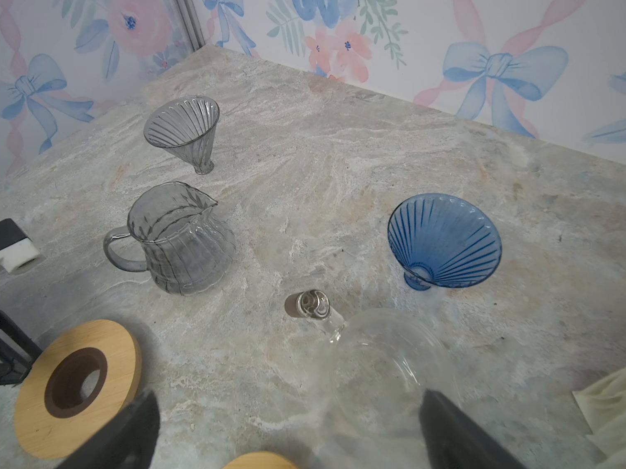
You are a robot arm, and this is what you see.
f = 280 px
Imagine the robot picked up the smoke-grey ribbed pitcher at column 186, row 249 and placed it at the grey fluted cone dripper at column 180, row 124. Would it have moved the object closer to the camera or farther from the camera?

Farther

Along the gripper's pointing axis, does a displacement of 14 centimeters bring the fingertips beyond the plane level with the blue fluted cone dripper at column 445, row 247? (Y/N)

N

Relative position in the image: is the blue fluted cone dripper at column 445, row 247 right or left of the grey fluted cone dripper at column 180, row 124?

Right

